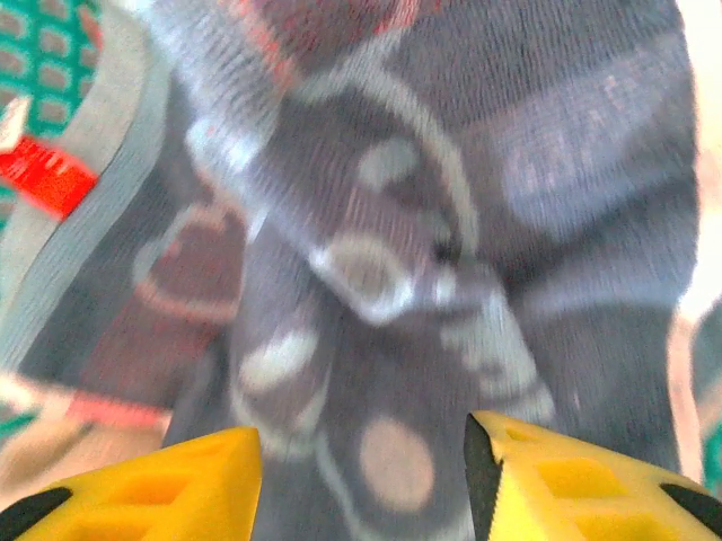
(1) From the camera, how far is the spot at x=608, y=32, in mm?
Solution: Roughly 90 millimetres
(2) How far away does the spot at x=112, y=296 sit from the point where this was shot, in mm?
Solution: Roughly 136 millimetres
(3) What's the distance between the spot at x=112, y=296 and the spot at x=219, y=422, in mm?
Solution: Roughly 51 millimetres
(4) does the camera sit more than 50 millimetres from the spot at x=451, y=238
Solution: Yep
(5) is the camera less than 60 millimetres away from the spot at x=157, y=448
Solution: Nope
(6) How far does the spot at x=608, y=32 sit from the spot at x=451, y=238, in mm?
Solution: Roughly 57 millimetres
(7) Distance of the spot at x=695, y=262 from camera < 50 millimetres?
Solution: Nope
